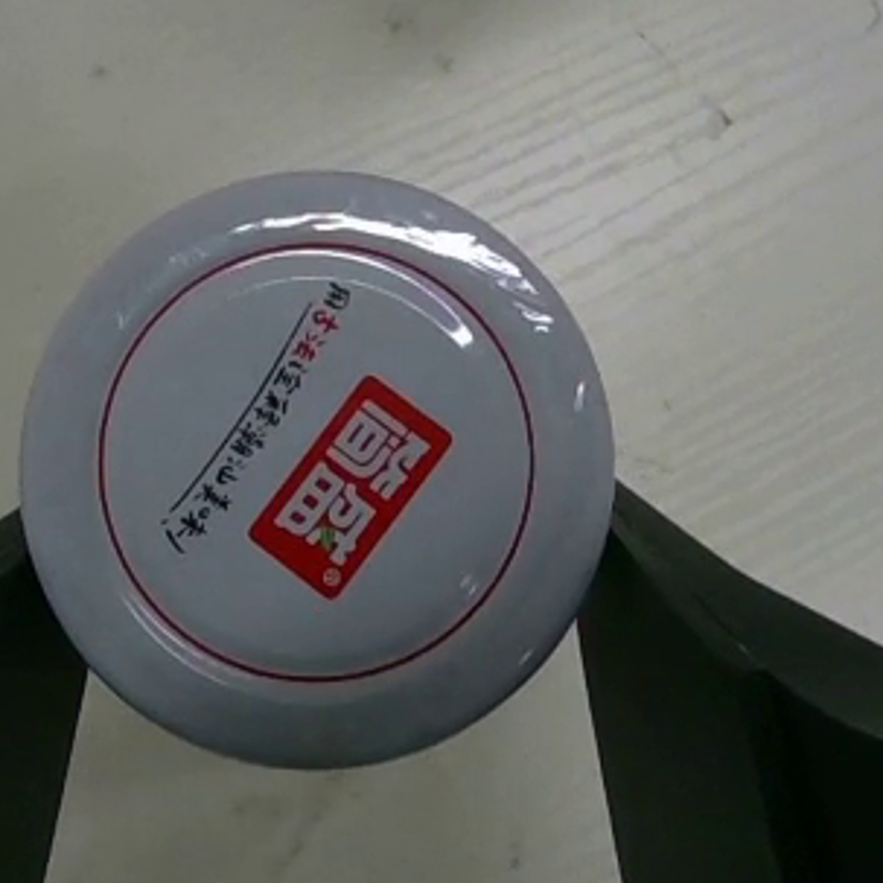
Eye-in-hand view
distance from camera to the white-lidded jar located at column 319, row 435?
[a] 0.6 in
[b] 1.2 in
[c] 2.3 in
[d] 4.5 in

d

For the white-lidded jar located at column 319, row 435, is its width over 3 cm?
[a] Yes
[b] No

a

